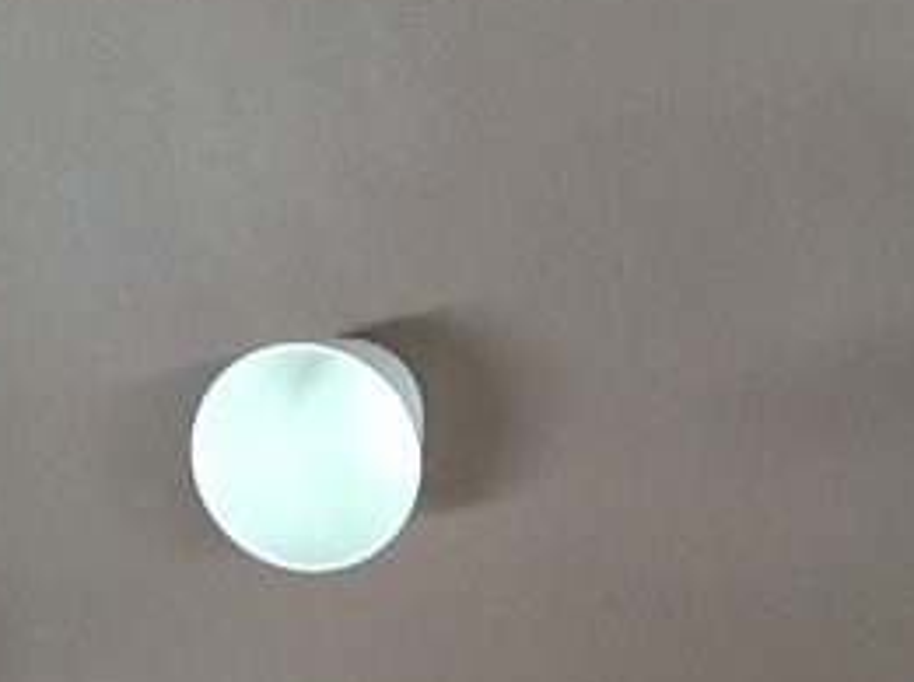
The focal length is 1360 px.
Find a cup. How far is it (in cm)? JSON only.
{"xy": [309, 428], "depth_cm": 44.8}
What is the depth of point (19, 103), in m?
0.52
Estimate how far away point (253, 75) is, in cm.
50.5
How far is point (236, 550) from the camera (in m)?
0.54
